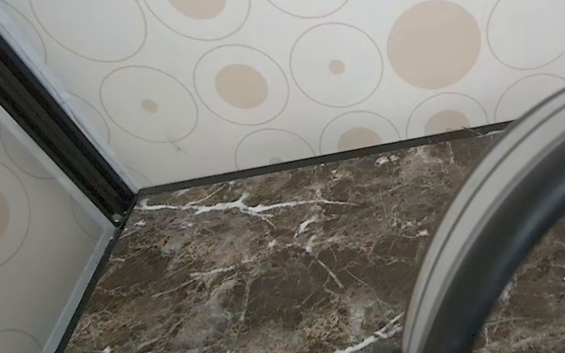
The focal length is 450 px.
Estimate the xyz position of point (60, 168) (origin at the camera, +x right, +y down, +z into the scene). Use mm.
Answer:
(-244, -15, 623)

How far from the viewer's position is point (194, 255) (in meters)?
0.536

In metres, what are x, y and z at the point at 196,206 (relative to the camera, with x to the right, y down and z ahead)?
(-0.092, 0.029, 0.586)

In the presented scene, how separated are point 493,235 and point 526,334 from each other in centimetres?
33.9

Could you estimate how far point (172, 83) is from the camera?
555 millimetres

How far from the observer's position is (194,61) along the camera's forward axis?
0.530 m

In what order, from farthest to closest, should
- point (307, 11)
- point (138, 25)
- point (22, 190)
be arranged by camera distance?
point (22, 190) > point (138, 25) > point (307, 11)

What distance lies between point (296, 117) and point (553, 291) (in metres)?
0.336

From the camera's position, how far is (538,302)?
1.141 ft

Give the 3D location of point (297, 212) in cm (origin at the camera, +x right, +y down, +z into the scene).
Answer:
(2.0, 3.5, 51.7)

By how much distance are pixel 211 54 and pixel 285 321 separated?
269 mm

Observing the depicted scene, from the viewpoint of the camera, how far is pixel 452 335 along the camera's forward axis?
63mm

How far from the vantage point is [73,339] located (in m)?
0.529

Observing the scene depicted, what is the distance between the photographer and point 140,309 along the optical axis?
20.40 inches

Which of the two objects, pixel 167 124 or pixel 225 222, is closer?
pixel 225 222

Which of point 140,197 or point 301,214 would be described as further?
point 140,197

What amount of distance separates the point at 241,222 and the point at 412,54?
10.06 inches

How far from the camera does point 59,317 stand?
0.611 metres

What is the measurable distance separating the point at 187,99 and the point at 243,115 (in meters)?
0.063

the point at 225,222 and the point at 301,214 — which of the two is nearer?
the point at 301,214

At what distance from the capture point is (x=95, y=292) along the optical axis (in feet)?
1.838

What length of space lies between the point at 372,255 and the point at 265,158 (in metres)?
0.219

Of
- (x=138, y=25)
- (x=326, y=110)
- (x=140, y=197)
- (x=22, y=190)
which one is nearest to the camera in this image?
(x=138, y=25)
